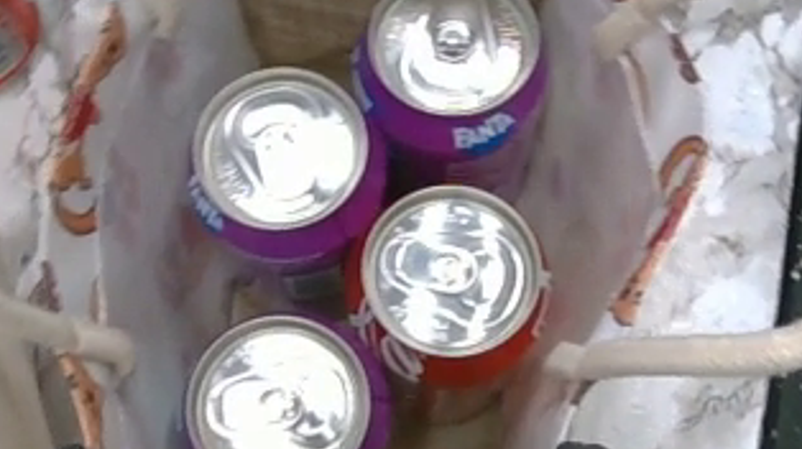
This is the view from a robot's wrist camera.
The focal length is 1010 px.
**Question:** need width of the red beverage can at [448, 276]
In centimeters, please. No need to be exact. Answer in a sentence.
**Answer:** The width of the red beverage can at [448, 276] is 6 cm.

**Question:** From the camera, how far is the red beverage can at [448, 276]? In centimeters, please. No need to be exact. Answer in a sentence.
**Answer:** From the lens, the red beverage can at [448, 276] is about 30 cm away.

